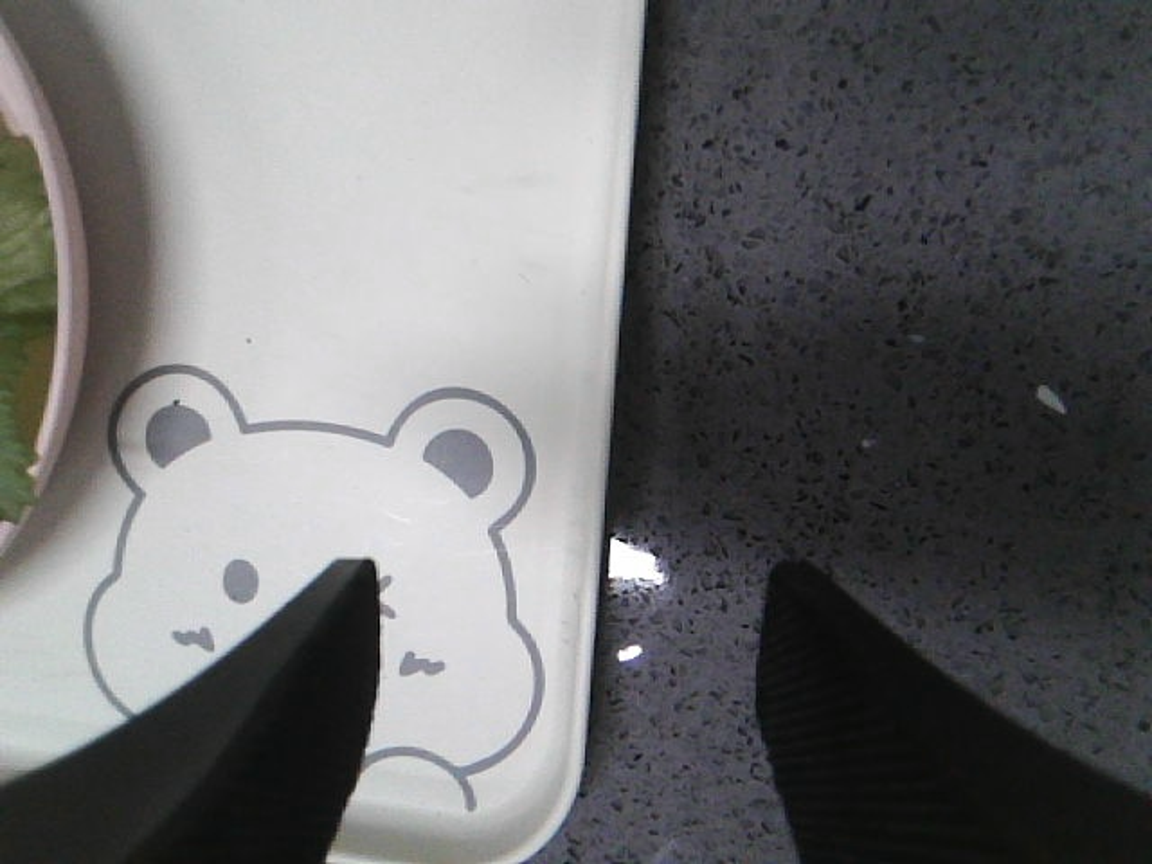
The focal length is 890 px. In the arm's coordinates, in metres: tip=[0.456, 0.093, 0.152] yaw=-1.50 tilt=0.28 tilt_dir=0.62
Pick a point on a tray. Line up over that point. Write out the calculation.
Tray: at (357, 202)
Spot straight below the gripper: (619, 487)
Offset right in the image ~ -0.062 m
Offset up in the image ~ 0.063 m
Image right, in the arm's axes = (cos(yaw), sin(yaw)) = (cos(-1.50), sin(-1.50)) = (0.071, -0.997)
Image up, in the arm's axes = (-sin(yaw), cos(yaw)) = (0.997, 0.071)
Move = offset right * image right + offset up * image up = -0.062 * (0.071, -0.997) + 0.063 * (0.997, 0.071) = (0.058, 0.066) m
Target = tip + move = (0.456, 0.093) + (0.058, 0.066) = (0.514, 0.159) m
Distance to move = sqrt(0.058**2 + 0.066**2) = 0.088 m
Lined up before the move (within 0.02 m)? 0.088 >= 0.02, so no
